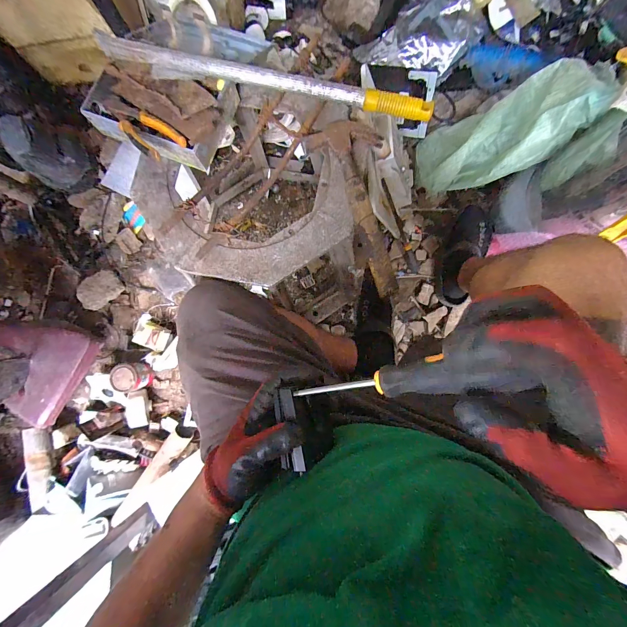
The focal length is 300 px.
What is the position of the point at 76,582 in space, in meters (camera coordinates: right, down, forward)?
(-0.352, 0.398, 0.450)

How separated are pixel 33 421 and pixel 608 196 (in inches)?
52.56

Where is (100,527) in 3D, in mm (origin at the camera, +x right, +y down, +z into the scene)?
(-482, 486, 688)

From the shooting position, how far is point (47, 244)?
36.12 inches

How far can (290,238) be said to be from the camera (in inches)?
20.16

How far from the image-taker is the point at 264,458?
284 millimetres

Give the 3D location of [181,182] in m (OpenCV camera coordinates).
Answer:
(-0.421, -0.417, 0.966)

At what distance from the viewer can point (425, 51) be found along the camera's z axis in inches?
32.51

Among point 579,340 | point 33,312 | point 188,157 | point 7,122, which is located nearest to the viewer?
point 579,340

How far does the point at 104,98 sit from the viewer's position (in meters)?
0.516

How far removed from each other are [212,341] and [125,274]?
1.996 ft

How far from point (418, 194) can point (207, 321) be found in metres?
0.719

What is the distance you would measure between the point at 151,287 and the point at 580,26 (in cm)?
128.6

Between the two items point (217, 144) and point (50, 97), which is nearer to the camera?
point (217, 144)

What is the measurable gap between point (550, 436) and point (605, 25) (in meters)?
1.101

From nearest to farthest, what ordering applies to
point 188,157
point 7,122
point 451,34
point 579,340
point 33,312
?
point 579,340 → point 188,157 → point 7,122 → point 451,34 → point 33,312

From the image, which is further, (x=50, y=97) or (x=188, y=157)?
(x=50, y=97)

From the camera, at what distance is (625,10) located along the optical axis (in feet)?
2.318

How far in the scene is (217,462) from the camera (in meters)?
0.314

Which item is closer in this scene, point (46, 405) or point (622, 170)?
point (622, 170)

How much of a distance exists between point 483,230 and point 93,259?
109.5 cm

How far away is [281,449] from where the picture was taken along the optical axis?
27.7cm

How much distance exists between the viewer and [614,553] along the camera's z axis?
0.327 m
